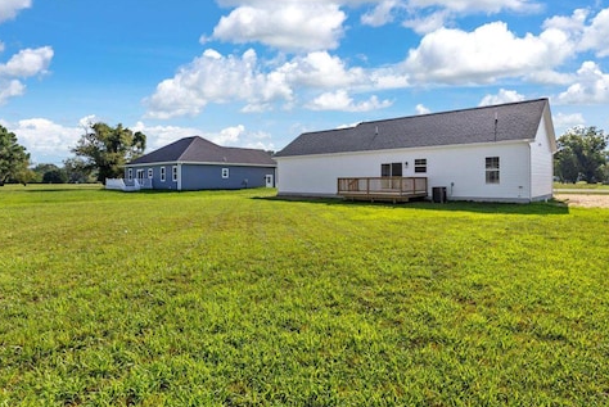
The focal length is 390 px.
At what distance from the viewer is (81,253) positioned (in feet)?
23.4

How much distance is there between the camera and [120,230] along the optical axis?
987 cm

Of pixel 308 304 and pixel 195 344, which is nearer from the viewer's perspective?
pixel 195 344

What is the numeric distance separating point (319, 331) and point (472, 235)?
5512mm

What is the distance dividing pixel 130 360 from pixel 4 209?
53.6 feet

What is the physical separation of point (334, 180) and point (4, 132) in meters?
45.9

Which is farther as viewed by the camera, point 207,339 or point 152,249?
point 152,249

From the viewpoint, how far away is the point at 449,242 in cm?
719

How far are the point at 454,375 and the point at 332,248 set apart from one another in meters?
4.30

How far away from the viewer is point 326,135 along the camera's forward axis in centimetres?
2450

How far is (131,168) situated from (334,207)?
27886 mm

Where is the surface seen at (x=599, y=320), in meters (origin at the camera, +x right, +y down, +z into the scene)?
(2.69, 1.06, 3.45)

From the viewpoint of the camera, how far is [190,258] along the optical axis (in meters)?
6.44

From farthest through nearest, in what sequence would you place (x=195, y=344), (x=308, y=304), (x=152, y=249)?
(x=152, y=249), (x=308, y=304), (x=195, y=344)

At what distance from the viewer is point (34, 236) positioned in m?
9.10

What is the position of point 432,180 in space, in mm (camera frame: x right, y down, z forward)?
(6081, -1109, 18110)

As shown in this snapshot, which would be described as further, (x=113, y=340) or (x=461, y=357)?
(x=113, y=340)

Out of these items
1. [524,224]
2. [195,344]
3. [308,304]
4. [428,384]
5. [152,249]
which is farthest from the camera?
[524,224]

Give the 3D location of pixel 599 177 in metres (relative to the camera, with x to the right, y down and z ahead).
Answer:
(38.10, -3.32, 47.81)

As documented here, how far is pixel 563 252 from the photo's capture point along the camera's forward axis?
6193mm

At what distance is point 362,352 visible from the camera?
10.1 ft

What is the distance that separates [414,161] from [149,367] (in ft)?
56.7

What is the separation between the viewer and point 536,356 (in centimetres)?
288
